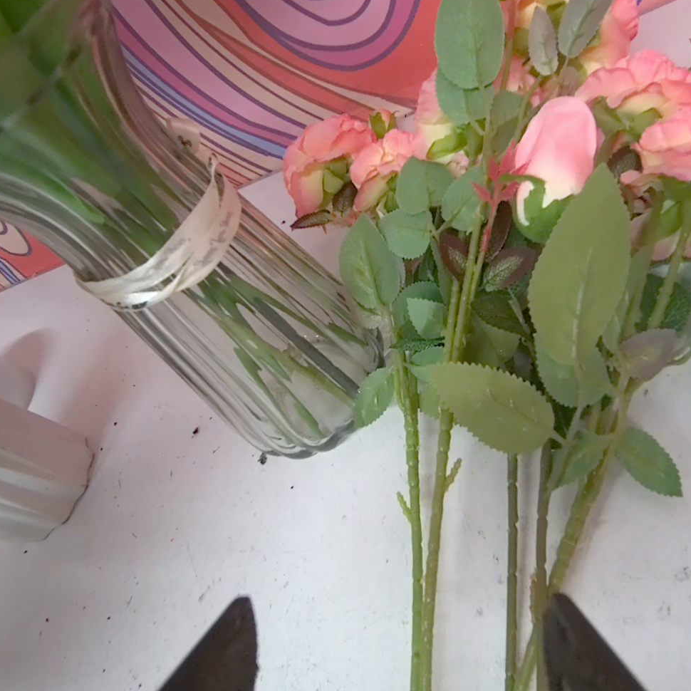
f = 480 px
Input: To slide the green leaf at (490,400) away from the centre of the photo, which side of it should I push, left or right?
Output: Left.
Input: Suppose the green leaf was accidentally set down in the vase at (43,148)'s spot. To return it, should it go right or left in this view?
Output: Right.
Input: Hit the vase from its left side, as seen in the image: would it move toward the picture's middle?
Output: Yes.
